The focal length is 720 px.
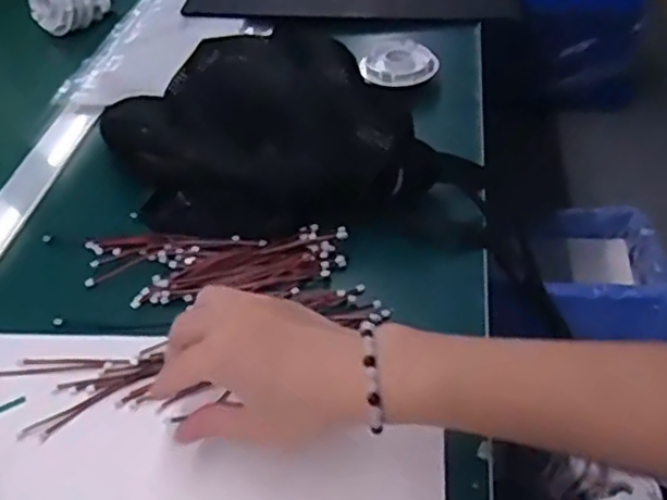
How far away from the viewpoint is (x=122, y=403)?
0.419m

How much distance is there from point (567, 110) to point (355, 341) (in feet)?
5.564

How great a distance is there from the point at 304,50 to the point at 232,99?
0.218 feet

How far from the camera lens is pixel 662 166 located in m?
1.965

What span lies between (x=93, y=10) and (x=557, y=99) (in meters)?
1.347

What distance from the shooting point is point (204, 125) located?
0.538 m

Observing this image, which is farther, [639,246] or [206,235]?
[639,246]

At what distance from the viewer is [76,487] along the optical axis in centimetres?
37.9

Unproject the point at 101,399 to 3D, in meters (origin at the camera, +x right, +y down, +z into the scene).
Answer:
(-0.133, 0.086, 0.423)

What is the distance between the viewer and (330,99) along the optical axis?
495mm

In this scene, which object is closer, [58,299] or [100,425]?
[100,425]

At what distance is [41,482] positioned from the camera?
0.385 meters

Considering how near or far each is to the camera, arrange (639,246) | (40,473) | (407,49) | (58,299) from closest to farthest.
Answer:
(40,473) < (58,299) < (407,49) < (639,246)

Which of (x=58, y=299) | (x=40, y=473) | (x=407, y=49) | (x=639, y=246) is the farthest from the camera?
(x=639, y=246)

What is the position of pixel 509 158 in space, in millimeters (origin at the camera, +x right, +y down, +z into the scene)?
(463, -242, 1874)

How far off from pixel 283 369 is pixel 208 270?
167mm

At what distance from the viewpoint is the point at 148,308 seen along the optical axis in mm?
470

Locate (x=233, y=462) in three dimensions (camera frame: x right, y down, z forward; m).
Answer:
(-0.051, 0.108, 0.373)

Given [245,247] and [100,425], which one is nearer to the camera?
[100,425]

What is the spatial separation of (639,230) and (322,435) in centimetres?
96.4

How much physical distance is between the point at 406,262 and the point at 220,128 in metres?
0.169

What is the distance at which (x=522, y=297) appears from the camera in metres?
0.649

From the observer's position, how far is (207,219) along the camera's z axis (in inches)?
20.10
